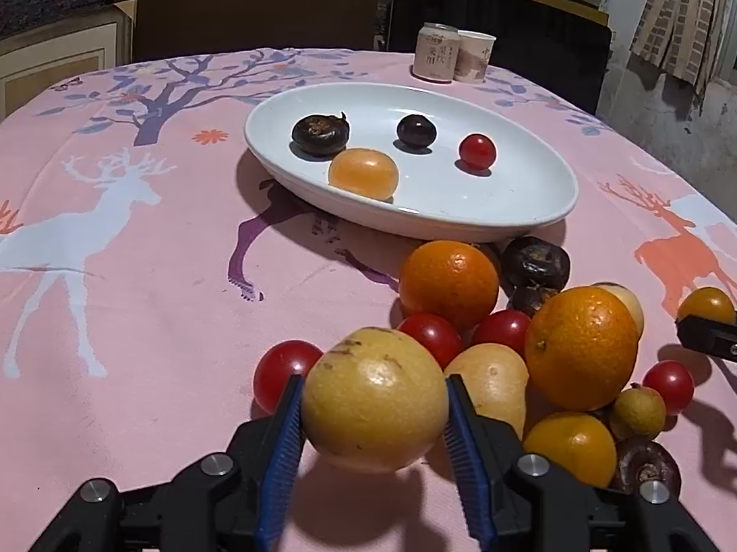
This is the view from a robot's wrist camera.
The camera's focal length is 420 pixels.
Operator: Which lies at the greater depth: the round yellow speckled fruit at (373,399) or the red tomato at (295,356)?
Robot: The red tomato.
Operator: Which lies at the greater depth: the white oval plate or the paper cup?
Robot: The paper cup.
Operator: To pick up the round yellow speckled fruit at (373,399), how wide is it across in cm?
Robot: About 4.0 cm.
